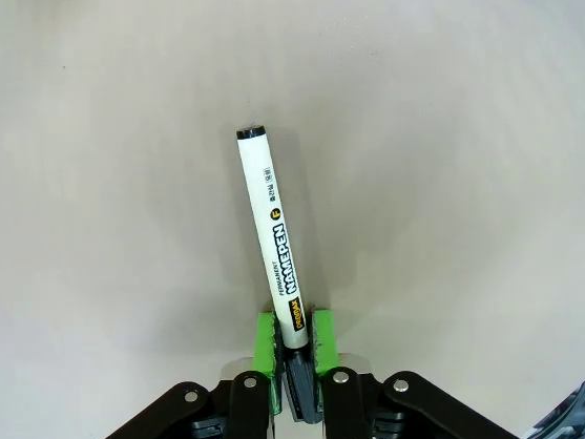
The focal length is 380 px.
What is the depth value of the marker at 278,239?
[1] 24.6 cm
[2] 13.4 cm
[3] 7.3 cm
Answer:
2
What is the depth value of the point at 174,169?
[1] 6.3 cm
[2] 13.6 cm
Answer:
2
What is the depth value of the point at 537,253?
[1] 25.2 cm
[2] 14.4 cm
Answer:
2
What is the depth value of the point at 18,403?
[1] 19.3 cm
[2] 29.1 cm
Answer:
1
